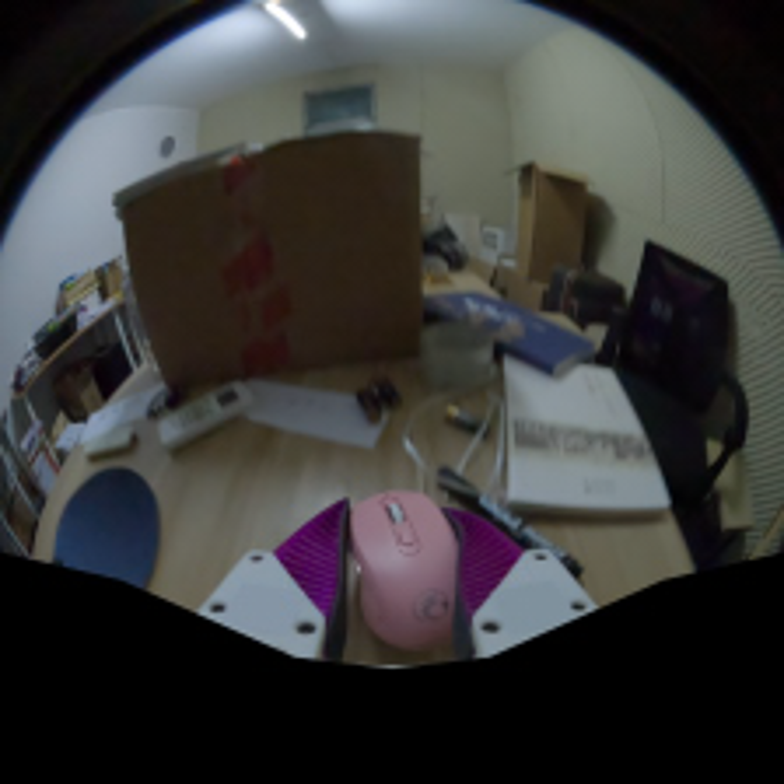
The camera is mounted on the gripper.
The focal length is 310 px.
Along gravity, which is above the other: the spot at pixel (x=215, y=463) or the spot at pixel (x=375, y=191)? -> It's the spot at pixel (x=375, y=191).
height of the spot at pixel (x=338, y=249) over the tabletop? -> Its height is 6.4 inches.
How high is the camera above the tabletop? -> It's 8.4 inches up.
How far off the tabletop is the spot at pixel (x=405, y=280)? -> It's 4.5 inches up.
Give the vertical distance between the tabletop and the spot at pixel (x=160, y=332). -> Its height is 4.0 inches.
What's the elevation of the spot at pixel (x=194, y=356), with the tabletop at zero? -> Its height is 2.0 inches.
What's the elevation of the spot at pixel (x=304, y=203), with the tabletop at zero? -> It's 8.9 inches up.
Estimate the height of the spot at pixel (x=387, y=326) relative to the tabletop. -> Its height is 2.1 inches.
